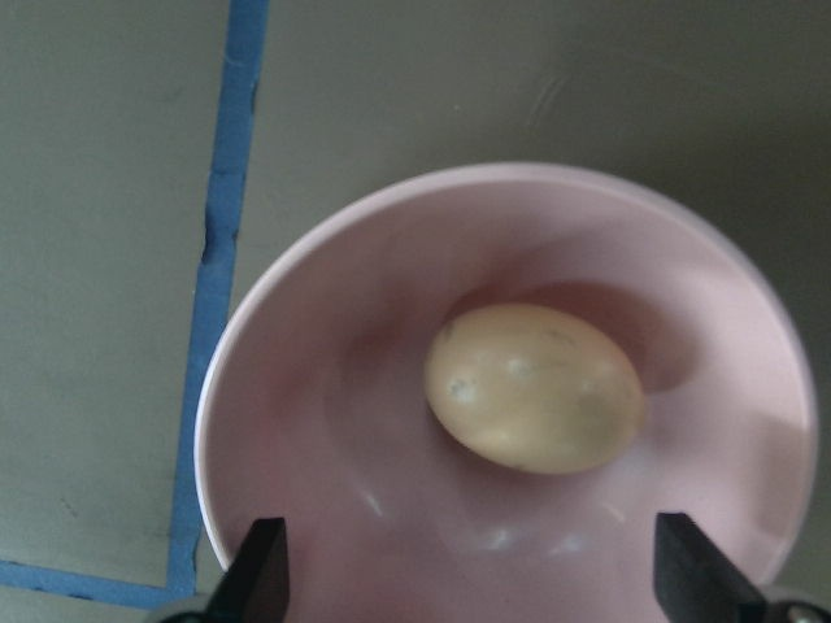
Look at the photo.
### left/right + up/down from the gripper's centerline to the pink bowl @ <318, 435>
Shift it 4.0 cm to the left and 2.3 cm up.

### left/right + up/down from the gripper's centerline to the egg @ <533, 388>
Shift it 1.5 cm to the right and 4.1 cm up.

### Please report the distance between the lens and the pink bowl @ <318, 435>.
Roughly 16.8 cm.

